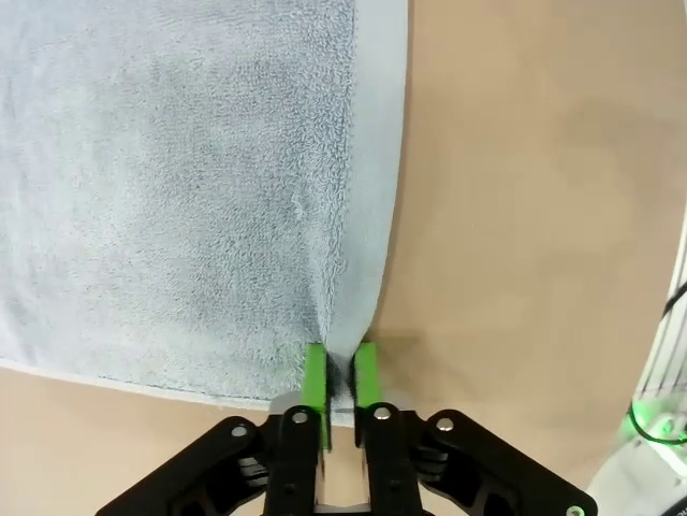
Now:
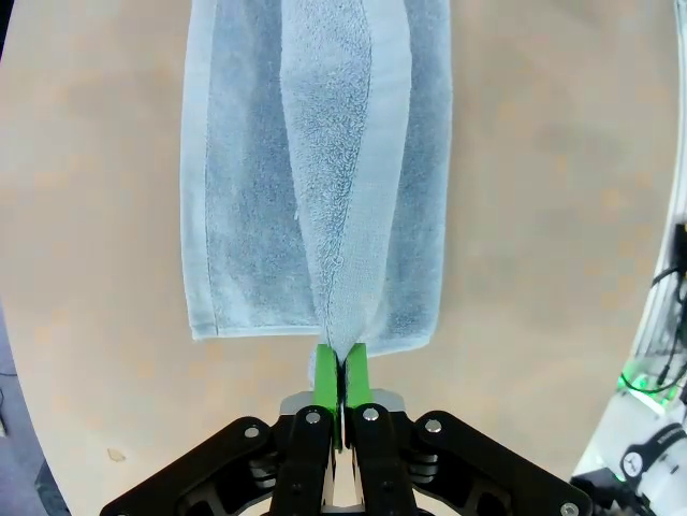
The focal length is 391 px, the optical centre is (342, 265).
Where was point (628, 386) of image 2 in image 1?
[642, 434]
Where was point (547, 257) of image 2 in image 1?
[397, 270]
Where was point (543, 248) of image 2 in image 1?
[383, 253]
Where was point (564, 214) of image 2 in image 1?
[425, 178]
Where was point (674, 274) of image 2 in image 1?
out of view
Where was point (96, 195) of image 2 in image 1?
out of view
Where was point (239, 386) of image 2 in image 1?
[27, 426]
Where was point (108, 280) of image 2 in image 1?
out of view
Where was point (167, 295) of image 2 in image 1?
out of view
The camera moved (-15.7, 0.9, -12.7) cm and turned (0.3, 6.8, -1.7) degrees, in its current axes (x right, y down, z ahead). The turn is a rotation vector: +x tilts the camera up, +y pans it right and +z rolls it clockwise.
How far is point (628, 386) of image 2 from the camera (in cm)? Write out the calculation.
Match in image 1: (642, 434)
Lens distortion: too large to triangulate
Estimated depth ≈ 47.7 cm
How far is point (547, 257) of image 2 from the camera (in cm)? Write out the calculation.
Match in image 1: (397, 270)
Lens distortion: too large to triangulate
Estimated depth ≈ 27.5 cm
